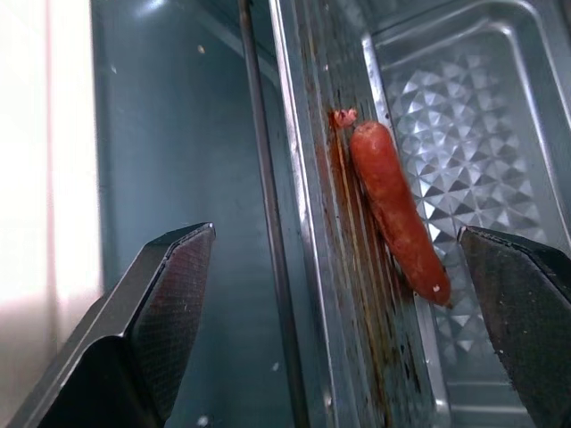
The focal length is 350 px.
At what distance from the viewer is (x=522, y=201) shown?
0.600ft

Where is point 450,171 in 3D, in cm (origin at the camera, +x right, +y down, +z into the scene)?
(9.7, -2.5, 20.1)

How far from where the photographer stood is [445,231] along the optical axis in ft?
0.65

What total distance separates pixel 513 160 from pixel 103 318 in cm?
20.5

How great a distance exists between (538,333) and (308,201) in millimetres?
57

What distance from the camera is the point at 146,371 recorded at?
62mm

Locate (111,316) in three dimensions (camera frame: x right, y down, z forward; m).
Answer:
(-0.029, 0.018, 0.060)

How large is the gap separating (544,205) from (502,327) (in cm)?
13.3

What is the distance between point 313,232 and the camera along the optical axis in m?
0.09

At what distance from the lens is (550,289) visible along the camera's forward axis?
6.5 cm

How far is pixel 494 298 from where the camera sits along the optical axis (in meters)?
0.08

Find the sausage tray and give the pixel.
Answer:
[464,134]

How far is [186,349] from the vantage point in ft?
0.25

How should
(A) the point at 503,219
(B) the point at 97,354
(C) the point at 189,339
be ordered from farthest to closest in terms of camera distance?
(A) the point at 503,219 → (C) the point at 189,339 → (B) the point at 97,354

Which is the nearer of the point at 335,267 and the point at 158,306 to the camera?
the point at 158,306

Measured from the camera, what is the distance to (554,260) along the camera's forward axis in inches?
2.68

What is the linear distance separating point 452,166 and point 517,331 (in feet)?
0.48

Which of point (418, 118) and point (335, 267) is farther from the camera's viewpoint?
point (418, 118)
